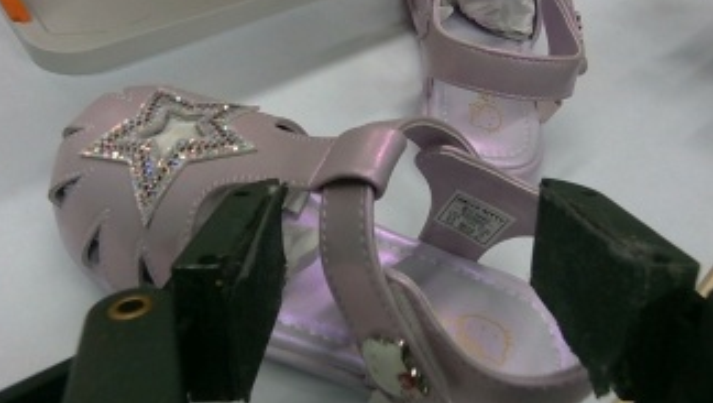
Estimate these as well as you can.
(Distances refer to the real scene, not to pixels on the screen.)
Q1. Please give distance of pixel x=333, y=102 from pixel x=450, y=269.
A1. 0.100 m

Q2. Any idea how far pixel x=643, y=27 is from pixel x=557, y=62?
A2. 0.196 m

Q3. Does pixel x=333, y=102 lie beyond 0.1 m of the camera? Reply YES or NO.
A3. YES

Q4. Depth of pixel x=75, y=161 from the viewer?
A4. 0.139 m

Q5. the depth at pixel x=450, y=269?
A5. 0.162 m

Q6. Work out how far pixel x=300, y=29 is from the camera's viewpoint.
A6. 0.248 m

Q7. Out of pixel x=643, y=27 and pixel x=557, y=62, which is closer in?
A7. Pixel x=557, y=62

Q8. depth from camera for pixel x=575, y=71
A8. 0.164 m

